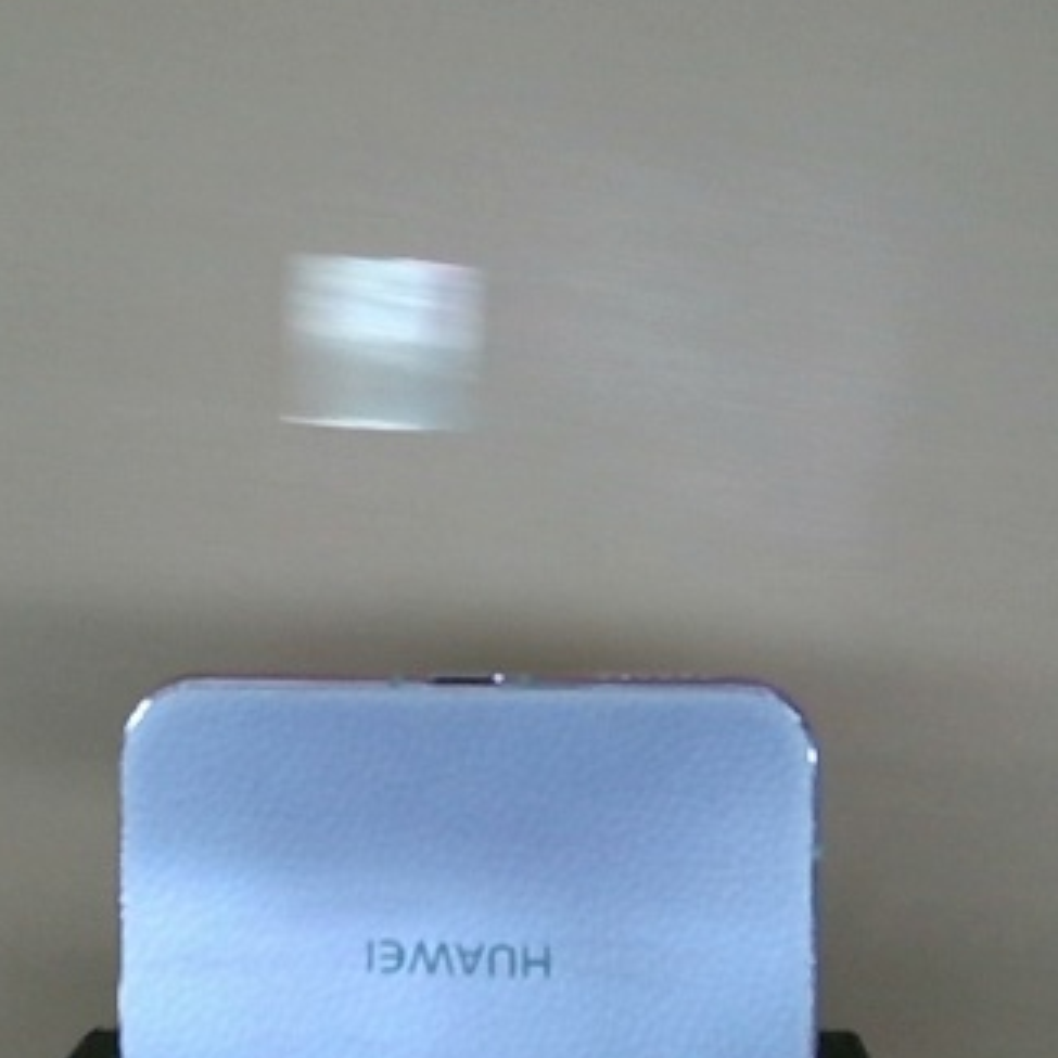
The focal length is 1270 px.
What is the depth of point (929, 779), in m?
0.233
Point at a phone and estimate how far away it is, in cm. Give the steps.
Pixel: (470, 939)
Edge pixels: (122, 1020), (812, 1020)
Size in the image = 812 − 122 = 690 px
Actual size ≈ 7.2 cm
Depth = focal length × actual size / size in the image = 1270 × 7.2 / 690 = 13.3 cm
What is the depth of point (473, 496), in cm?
22.9
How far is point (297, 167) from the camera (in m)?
0.224
